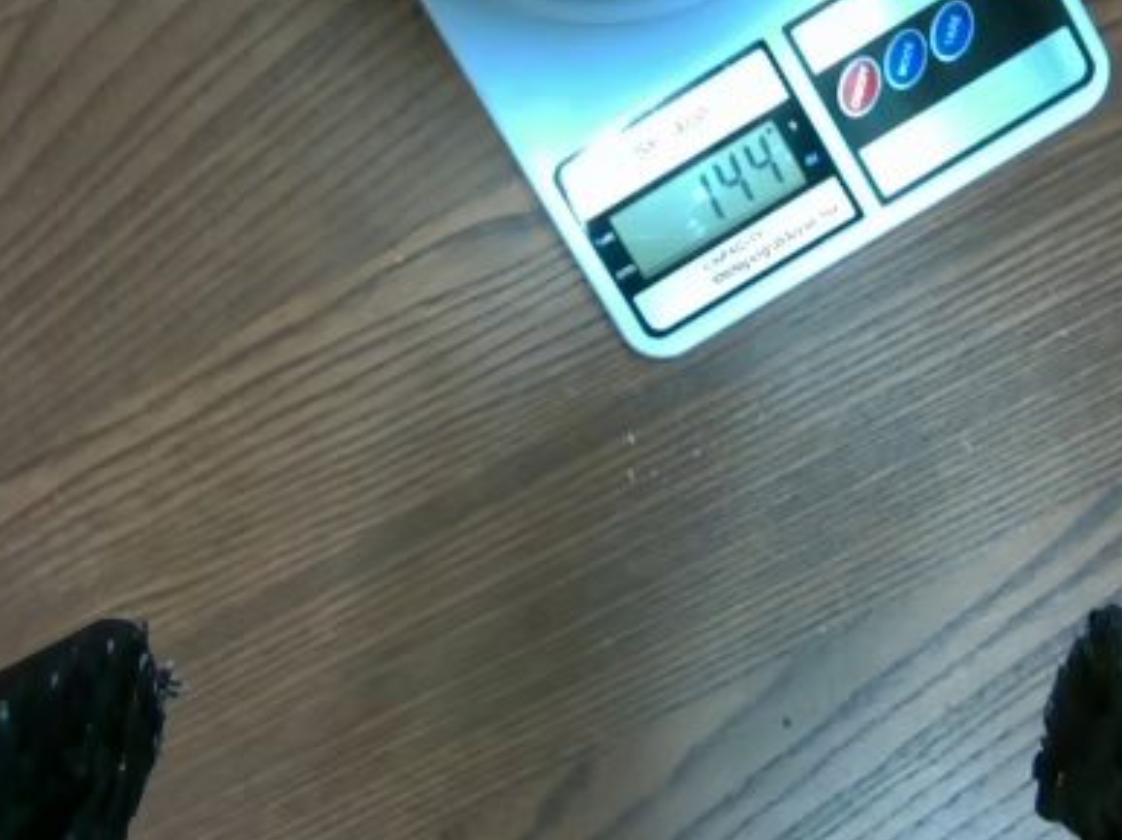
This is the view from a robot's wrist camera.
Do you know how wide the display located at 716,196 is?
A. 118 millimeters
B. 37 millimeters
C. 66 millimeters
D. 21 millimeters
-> D.
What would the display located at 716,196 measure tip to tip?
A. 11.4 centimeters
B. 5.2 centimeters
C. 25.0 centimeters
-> B.
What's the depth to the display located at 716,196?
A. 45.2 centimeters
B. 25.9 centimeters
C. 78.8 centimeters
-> B.
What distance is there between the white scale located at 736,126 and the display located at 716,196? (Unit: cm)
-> 1.9 centimeters
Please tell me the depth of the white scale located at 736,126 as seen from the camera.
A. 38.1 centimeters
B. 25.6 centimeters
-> B.
